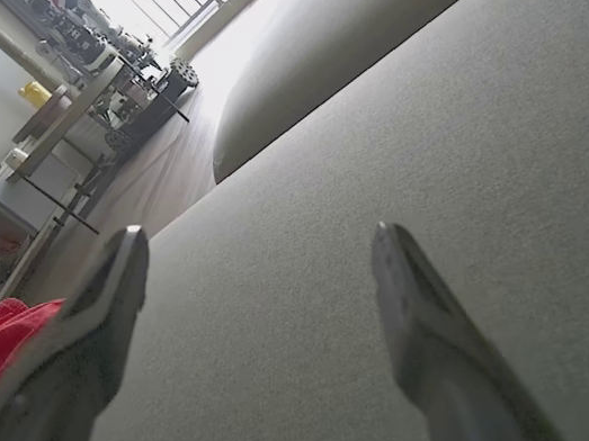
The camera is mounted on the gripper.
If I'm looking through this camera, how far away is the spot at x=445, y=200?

28.5 centimetres

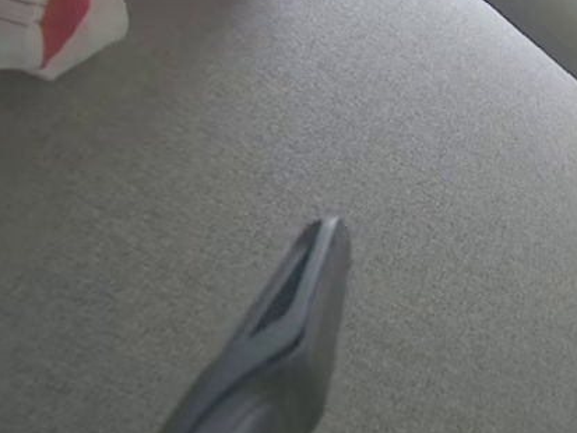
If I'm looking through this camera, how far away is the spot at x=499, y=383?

25.1 centimetres

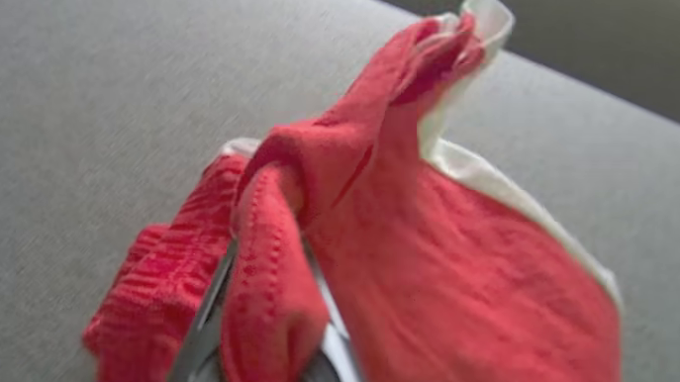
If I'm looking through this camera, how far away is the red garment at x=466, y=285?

14.2 centimetres

